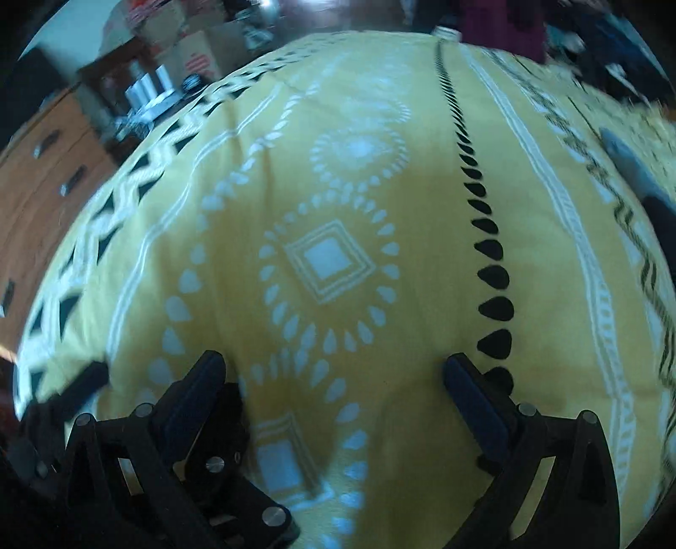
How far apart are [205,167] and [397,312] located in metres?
0.174

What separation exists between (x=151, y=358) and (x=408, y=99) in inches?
10.71

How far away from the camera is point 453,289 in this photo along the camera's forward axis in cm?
9.9

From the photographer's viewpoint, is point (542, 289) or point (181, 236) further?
point (181, 236)

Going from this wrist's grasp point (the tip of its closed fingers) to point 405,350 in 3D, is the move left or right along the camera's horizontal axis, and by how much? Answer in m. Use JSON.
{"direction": "right", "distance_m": 0.024}

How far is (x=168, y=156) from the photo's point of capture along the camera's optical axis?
20.0cm

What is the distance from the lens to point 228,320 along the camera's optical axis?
0.339 feet

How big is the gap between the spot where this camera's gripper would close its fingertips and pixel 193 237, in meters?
0.102

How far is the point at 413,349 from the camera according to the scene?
0.294ft

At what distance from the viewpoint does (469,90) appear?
0.667ft

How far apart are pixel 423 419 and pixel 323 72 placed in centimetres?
37.9

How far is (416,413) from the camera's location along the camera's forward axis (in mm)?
79

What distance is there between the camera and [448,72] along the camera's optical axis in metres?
0.245

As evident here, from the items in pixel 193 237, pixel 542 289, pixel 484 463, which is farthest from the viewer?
pixel 193 237

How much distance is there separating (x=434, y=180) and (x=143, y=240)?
7.41 inches

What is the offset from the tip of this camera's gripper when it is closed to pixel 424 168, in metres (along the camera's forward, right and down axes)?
(0.006, 0.051, -0.102)

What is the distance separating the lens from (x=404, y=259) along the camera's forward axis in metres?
0.107

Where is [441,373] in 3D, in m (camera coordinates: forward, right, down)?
(0.084, 0.038, 0.034)

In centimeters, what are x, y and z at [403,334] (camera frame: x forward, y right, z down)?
(9.2, 2.5, 2.0)

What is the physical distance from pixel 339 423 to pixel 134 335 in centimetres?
11.2

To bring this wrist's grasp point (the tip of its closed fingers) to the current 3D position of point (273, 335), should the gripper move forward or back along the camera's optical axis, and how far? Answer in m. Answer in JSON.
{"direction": "back", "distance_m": 0.031}

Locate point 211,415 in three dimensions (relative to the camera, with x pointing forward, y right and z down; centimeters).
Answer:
(7.9, -4.6, 5.0)

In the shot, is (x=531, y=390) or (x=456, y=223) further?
(x=456, y=223)

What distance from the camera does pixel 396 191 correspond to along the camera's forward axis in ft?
0.417

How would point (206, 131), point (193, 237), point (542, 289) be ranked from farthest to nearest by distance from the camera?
1. point (206, 131)
2. point (193, 237)
3. point (542, 289)

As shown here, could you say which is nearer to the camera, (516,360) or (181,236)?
(516,360)

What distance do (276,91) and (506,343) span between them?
318 millimetres
